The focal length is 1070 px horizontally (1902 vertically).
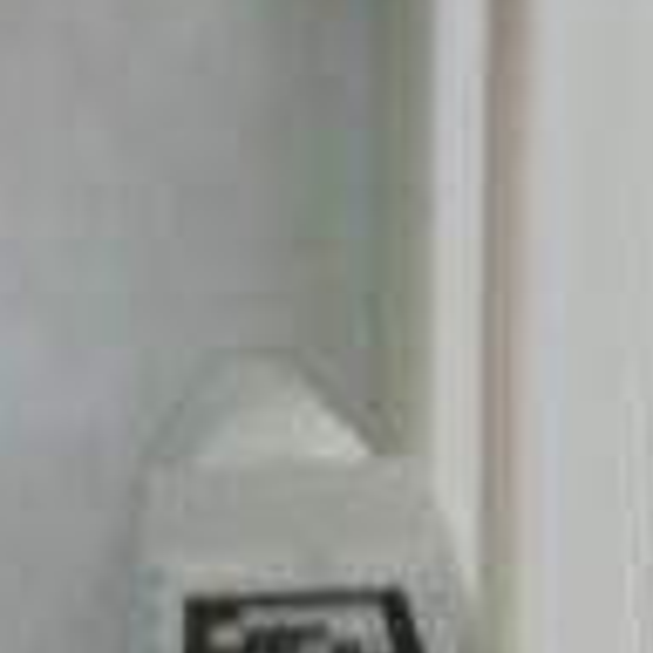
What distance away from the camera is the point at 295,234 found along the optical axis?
0.516 feet

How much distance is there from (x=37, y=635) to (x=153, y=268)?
3.4 centimetres

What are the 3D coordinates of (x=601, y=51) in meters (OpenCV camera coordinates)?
(0.033, -0.019, 0.134)

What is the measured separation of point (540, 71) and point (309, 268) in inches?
1.56

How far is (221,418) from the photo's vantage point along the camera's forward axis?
143 mm

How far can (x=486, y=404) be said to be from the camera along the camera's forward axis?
0.443 ft

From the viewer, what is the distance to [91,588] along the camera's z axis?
0.153 metres

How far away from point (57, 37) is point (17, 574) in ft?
0.142

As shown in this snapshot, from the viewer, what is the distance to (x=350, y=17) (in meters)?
0.157

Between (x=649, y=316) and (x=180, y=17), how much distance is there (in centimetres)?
6.7

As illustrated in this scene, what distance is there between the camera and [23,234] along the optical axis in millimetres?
148

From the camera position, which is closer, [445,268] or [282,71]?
[445,268]

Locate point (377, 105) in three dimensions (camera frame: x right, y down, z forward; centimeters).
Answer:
(0.7, -1.8, 15.9)

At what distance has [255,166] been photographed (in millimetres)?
155

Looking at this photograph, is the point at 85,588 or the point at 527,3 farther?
the point at 85,588

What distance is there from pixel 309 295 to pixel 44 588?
0.045 m

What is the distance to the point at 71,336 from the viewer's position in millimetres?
151

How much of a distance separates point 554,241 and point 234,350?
4.7 centimetres

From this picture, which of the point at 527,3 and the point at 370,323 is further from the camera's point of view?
the point at 370,323

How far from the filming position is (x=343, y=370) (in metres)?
0.160

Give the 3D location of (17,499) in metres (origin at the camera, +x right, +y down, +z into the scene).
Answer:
(-0.044, 0.014, 0.150)
